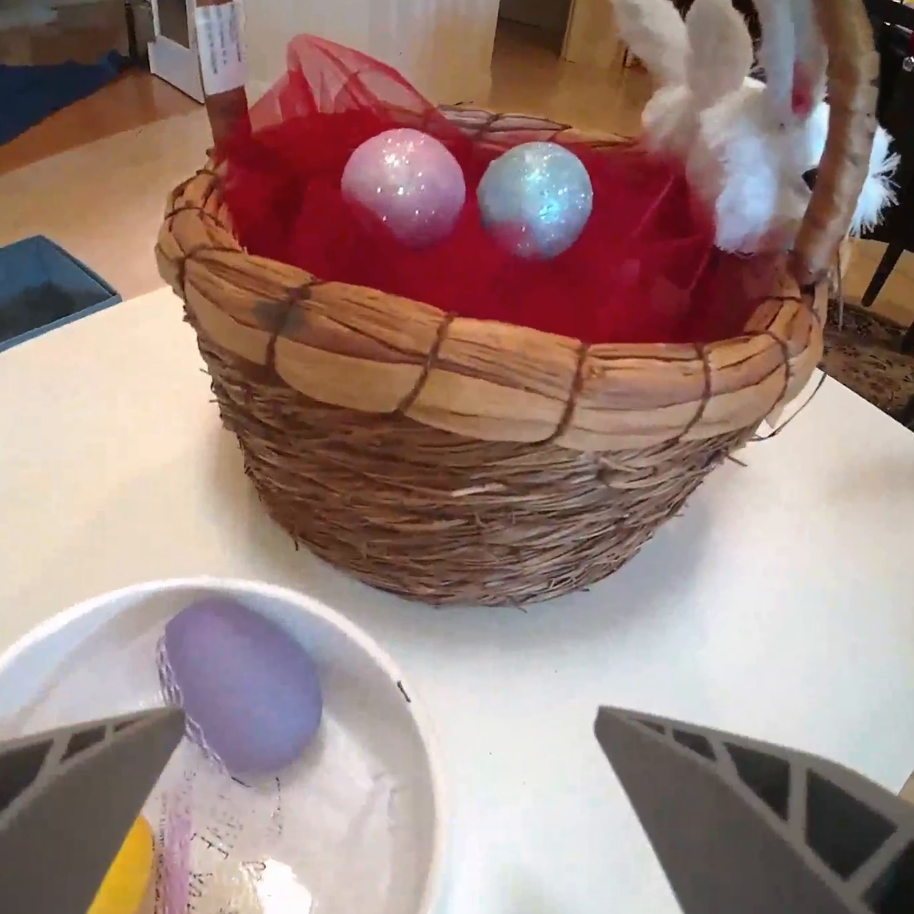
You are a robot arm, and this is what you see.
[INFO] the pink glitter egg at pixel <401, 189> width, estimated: 3.9 cm
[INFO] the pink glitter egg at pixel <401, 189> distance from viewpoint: 20.1 cm
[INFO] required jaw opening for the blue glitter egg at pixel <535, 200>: 4.0 cm
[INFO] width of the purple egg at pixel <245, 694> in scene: 3.8 cm
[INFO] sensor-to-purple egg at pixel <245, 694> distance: 18.1 cm
